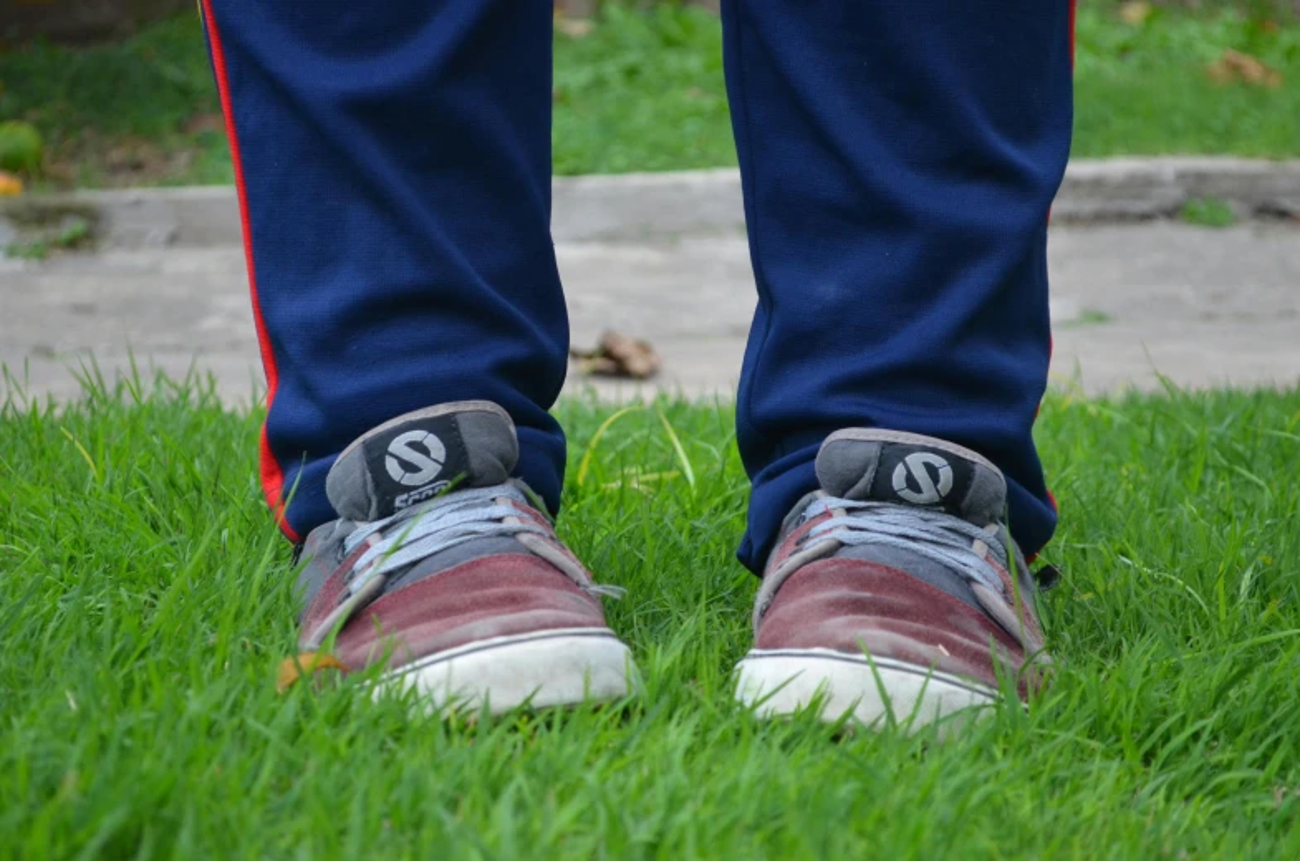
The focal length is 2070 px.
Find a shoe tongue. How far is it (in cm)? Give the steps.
Position in the image: (423, 459)
Opposite edges: (327, 492), (514, 428)
Span in the image = sqrt((514 - 327)^2 + (492 - 428)^2) = 198 px
Real span: about 7.9 cm
Distance from the camera = focal length * real span / span in the image = 2070 * 7.9 / 198 = 82.6 cm
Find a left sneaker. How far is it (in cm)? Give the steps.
Position in the image: (893, 588)
Opposite edges: (820, 714), (976, 456)
Span in the image = sqrt((976 - 820)^2 + (714 - 456)^2) = 301 px
Real span: about 11.8 cm
Distance from the camera = focal length * real span / span in the image = 2070 * 11.8 / 301 = 81.1 cm
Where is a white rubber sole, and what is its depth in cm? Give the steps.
Position in the image: (858, 689)
Opposite edges: (739, 676), (994, 702)
Span in the image = sqrt((994 - 739)^2 + (702 - 676)^2) = 256 px
Real span: about 9.4 cm
Distance from the camera = focal length * real span / span in the image = 2070 * 9.4 / 256 = 76.0 cm
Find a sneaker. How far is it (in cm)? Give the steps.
Position in the image: (451, 573)
Opposite edges: (338, 461), (610, 699)
Span in the image = sqrt((610 - 338)^2 + (699 - 461)^2) = 361 px
Real span: about 13.9 cm
Distance from the camera = focal length * real span / span in the image = 2070 * 13.9 / 361 = 79.7 cm
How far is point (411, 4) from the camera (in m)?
0.81
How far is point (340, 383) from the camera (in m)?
0.83
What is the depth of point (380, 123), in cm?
81.3
